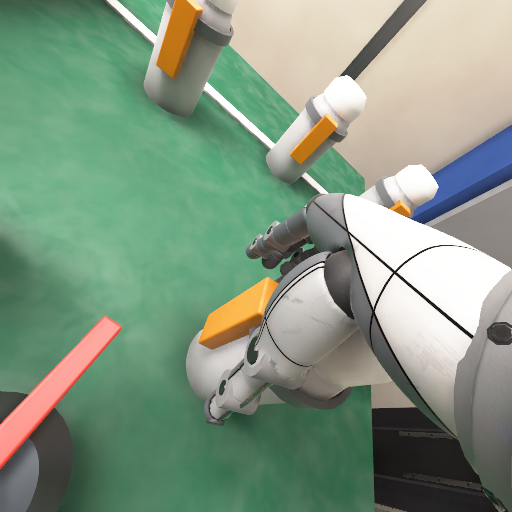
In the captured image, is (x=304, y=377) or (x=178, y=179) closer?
(x=304, y=377)

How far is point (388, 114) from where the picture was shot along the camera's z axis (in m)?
0.953

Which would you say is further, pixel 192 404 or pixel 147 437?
pixel 192 404

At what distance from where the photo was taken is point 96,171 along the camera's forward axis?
0.308m

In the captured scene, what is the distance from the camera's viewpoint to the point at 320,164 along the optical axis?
72.2cm

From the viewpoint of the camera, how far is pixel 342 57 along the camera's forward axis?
875mm

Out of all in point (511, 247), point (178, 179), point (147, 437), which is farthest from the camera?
point (511, 247)

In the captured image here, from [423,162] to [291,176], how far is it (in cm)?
81.0

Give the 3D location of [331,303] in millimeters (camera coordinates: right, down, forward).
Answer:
(25, 16, 82)

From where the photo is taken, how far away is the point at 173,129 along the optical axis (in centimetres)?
42.5

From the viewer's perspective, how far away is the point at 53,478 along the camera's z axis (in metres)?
0.137

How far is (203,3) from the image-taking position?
1.074ft

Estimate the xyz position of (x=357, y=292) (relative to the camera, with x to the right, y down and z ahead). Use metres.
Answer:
(0.030, 0.011, 0.073)

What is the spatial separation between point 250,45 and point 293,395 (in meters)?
1.150

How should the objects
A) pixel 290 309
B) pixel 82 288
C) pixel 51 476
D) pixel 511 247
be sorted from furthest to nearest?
pixel 511 247, pixel 82 288, pixel 51 476, pixel 290 309

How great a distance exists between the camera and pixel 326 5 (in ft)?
2.618

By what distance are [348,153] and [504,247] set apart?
682 millimetres

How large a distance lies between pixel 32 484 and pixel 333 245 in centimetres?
18.9

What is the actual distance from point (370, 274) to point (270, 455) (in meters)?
0.296

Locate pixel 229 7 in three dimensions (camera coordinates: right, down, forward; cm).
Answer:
(-3.6, -33.6, 34.1)

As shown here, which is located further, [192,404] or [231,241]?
[231,241]

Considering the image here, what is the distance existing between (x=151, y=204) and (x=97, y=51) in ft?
0.964

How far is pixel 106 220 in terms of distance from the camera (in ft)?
0.945
